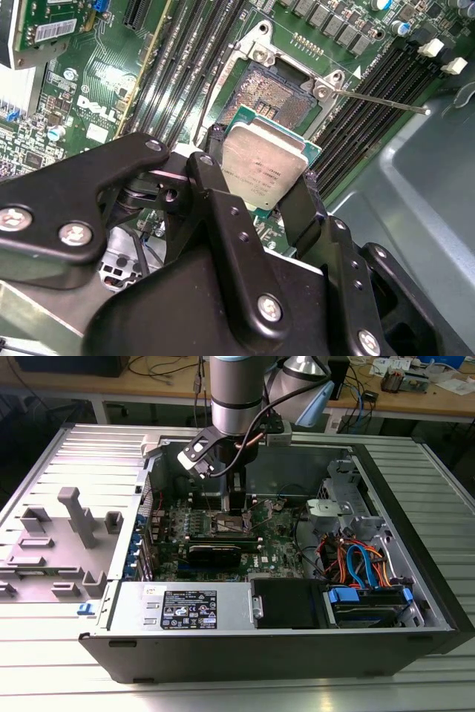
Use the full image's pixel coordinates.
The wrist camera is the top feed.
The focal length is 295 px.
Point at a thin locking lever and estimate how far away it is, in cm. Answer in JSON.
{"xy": [379, 100], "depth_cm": 14.9}
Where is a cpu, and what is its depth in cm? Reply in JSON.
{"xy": [264, 167], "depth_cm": 14.8}
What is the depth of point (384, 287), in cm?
10.5
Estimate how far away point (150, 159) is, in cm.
9.9
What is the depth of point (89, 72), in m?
0.19
